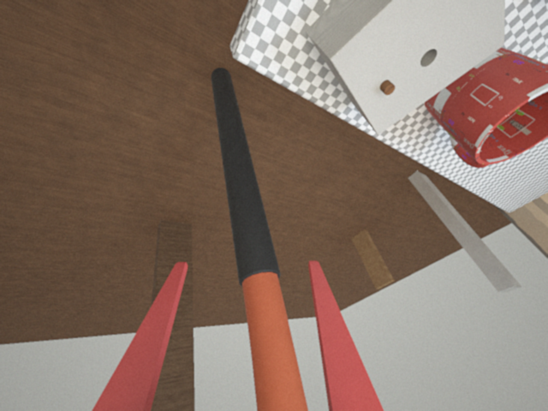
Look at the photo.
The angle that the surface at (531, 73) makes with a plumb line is 1 deg.
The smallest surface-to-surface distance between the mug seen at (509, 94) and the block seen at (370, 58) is 3 cm.
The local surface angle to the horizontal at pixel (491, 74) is 88 deg.
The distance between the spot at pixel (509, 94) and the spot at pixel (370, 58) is 12 cm.
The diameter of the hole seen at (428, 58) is 1 cm.
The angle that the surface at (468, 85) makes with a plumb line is 3 deg.
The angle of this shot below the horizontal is 37 deg.
